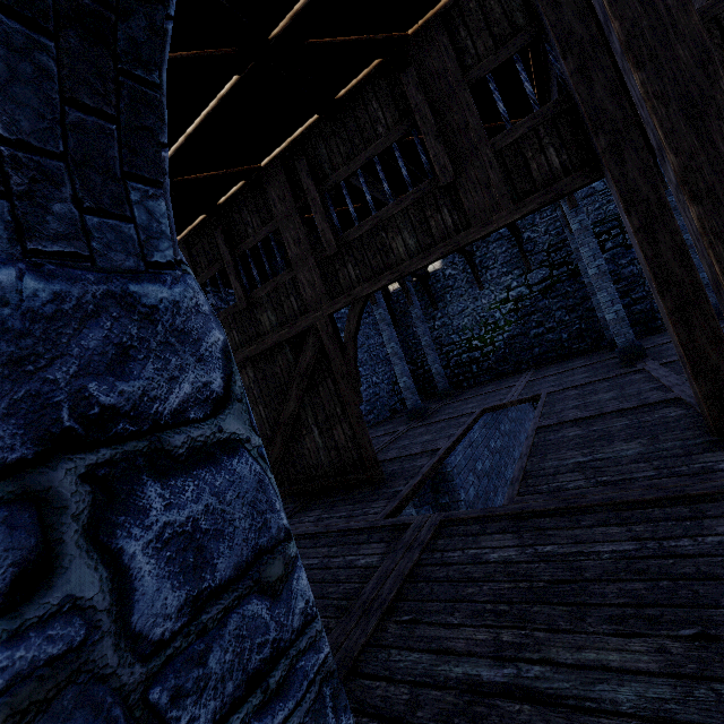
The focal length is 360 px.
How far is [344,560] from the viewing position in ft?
12.7

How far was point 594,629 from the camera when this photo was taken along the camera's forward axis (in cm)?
202

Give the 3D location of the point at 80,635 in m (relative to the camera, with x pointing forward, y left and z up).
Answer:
(0.86, 0.67, -0.65)

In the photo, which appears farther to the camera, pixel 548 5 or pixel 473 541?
pixel 548 5

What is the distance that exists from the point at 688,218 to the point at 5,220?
331 cm

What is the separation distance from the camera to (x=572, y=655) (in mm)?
1906

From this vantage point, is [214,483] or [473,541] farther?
[473,541]

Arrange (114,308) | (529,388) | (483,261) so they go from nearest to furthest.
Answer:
(114,308) → (529,388) → (483,261)

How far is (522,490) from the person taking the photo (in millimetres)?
4051

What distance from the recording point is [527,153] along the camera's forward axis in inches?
173

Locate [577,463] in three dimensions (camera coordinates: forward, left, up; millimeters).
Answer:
(4262, -2537, -1192)

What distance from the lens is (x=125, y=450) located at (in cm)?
107

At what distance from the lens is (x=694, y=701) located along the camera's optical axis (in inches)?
59.7

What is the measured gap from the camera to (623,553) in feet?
8.25

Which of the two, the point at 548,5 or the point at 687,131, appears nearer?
the point at 687,131

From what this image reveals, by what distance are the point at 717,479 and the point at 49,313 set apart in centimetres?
435

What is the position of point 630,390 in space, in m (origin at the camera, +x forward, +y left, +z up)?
(6.49, -4.82, -0.52)

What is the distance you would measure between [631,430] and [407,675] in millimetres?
4184

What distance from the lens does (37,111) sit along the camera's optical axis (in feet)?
3.54

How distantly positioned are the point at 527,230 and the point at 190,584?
16.9 meters

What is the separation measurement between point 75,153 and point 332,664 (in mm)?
2063

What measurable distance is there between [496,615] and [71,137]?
322 centimetres

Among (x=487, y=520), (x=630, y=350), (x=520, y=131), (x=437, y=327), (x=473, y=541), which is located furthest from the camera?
(x=437, y=327)
